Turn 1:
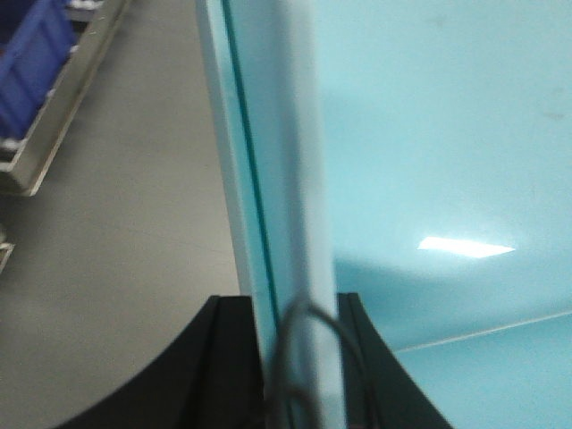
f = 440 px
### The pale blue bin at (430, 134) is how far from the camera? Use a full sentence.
In this image, the depth of the pale blue bin at (430, 134) is roughly 17.8 cm.

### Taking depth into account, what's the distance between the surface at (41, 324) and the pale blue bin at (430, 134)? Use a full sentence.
Measured point to point, the surface at (41, 324) and the pale blue bin at (430, 134) are 114.6 cm apart.

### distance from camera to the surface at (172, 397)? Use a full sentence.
The surface at (172, 397) appears at a camera distance of 7.1 cm.

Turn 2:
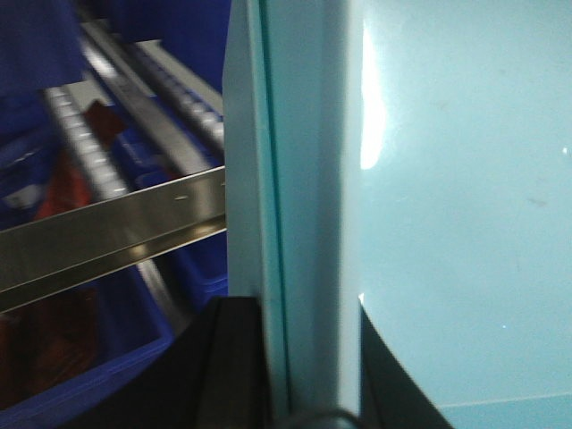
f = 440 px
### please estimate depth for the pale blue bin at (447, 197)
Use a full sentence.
The z-distance from the camera to the pale blue bin at (447, 197) is 16.1 cm.

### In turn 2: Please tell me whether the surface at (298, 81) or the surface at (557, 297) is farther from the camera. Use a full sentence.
Depth comparison of the surface at (298, 81) and the surface at (557, 297): the farther is the surface at (557, 297).

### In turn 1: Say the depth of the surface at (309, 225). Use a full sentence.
The surface at (309, 225) is at a depth of 6.9 cm.

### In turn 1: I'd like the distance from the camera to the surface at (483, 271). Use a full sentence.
The surface at (483, 271) sits 20.0 cm from the camera.

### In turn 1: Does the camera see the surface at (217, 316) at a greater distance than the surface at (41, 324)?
no

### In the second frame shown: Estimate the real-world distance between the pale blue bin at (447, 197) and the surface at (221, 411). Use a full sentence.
The segment joining the pale blue bin at (447, 197) and the surface at (221, 411) has a length of 12.1 cm.

